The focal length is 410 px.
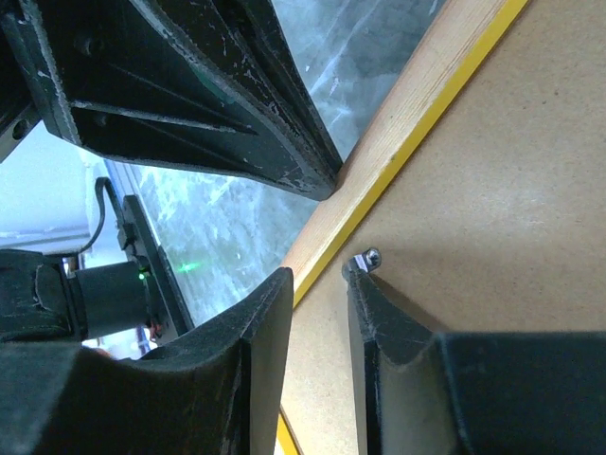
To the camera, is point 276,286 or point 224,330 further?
point 276,286

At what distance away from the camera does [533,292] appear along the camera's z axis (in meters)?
0.10

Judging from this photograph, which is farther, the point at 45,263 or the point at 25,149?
the point at 25,149

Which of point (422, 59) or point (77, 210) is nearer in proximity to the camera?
point (422, 59)

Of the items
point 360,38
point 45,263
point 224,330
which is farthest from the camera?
point 45,263

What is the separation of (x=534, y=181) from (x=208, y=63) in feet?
0.27

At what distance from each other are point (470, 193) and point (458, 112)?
0.075 ft

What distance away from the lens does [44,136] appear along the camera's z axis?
1.854 ft

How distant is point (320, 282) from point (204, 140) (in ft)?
0.24

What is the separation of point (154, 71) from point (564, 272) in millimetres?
117

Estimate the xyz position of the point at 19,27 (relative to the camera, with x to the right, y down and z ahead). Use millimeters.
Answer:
(-60, -43, 92)

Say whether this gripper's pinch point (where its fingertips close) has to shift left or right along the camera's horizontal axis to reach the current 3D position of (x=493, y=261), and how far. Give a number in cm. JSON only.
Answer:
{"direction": "right", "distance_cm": 4.5}

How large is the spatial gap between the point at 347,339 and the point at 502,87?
108 millimetres

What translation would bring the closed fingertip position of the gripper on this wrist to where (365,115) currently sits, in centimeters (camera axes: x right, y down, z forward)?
(1.7, -6.1, 0.6)

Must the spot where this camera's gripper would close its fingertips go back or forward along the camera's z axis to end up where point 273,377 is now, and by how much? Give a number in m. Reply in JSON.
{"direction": "back", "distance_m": 0.041}

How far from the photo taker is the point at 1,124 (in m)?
0.11

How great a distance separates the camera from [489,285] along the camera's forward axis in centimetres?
11.0

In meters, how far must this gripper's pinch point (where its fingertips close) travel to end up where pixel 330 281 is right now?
0.02

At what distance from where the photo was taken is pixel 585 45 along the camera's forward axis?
0.273ft

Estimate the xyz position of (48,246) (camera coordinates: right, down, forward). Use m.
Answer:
(-0.408, 0.031, 0.693)

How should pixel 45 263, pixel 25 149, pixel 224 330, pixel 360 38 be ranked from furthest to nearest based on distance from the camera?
pixel 25 149 → pixel 45 263 → pixel 360 38 → pixel 224 330

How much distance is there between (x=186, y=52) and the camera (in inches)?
3.65

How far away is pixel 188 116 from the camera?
0.392 ft

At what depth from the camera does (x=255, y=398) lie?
0.09m

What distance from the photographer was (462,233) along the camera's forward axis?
11.5 centimetres

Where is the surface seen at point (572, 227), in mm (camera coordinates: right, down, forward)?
(63, 0, 90)

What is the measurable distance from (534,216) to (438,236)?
3.0 centimetres
